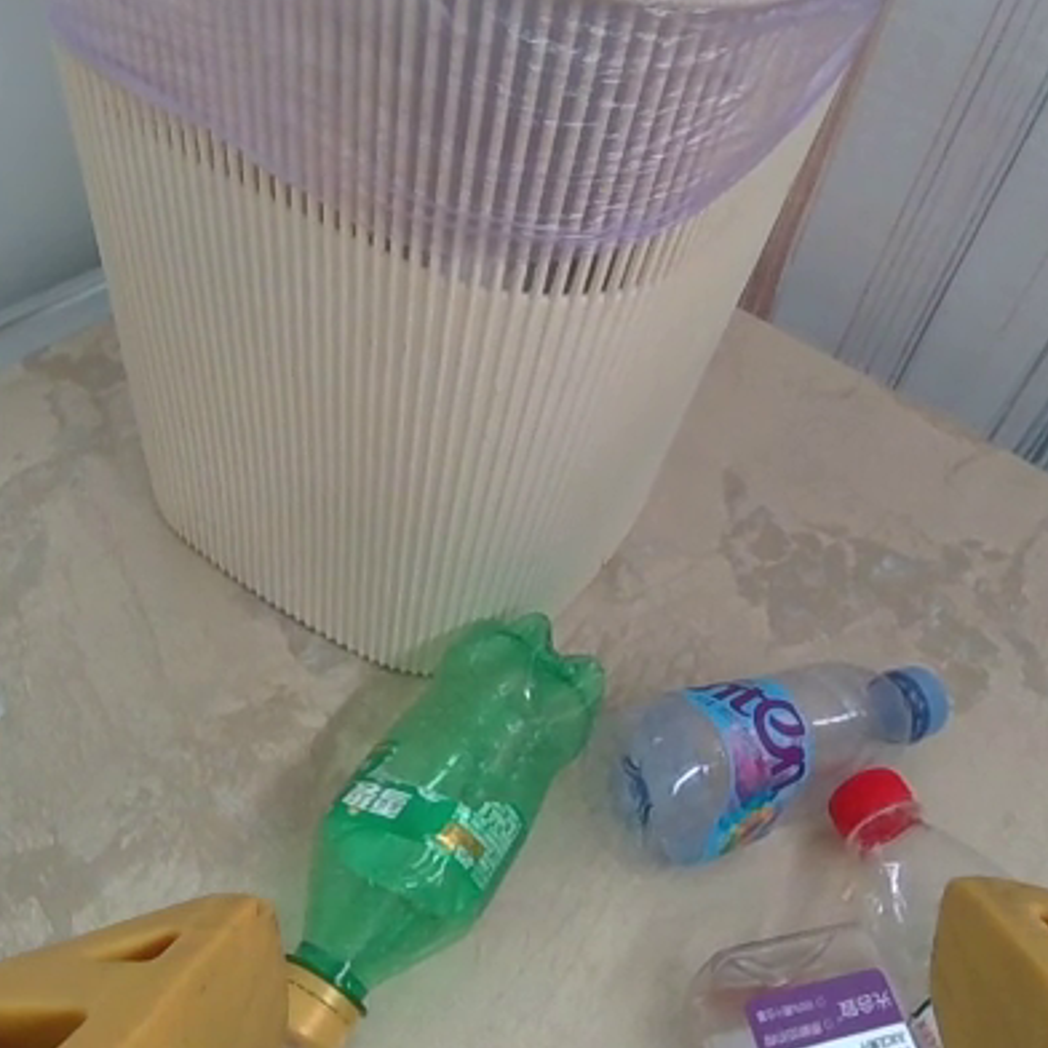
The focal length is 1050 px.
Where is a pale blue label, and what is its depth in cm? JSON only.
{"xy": [765, 731], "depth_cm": 36.7}
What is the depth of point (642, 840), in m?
0.373
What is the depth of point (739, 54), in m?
0.254
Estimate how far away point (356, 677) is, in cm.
42.7
